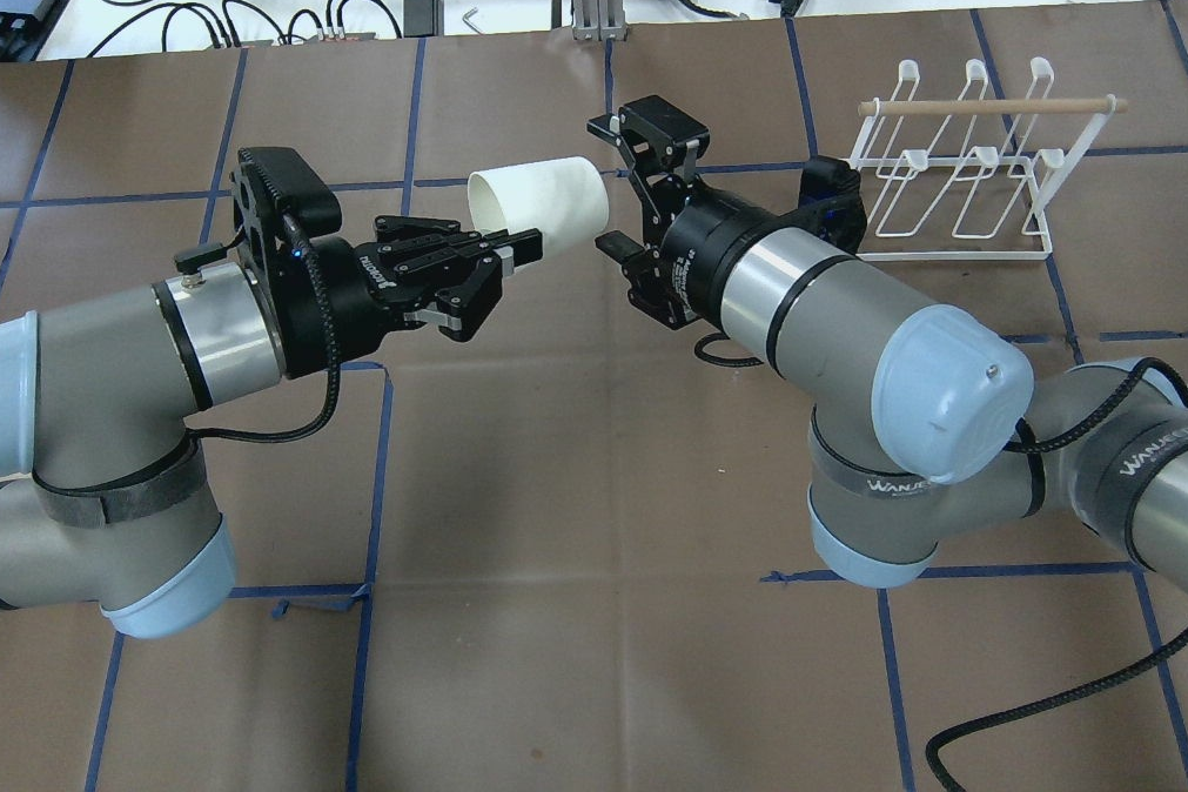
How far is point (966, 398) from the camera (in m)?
0.361
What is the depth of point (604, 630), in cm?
76.9
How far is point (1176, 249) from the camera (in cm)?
90.2
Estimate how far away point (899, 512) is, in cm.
44.4
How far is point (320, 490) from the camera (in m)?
0.841
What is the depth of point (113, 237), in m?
0.987
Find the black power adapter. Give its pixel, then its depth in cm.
(421, 4), 121.6 cm
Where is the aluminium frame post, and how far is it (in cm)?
(597, 9), 102.7 cm
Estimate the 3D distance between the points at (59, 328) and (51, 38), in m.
1.105
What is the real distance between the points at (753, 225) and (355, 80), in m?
0.777
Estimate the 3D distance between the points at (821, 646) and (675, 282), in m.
0.428
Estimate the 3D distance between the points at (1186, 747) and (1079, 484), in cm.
44.7
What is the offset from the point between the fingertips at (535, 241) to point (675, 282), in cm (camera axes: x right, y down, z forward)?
8.9, 3.5, -6.6
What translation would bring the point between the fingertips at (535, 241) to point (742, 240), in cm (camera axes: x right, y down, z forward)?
12.5, 1.3, -9.1
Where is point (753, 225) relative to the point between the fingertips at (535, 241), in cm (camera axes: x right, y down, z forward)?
13.2, 0.5, -9.4
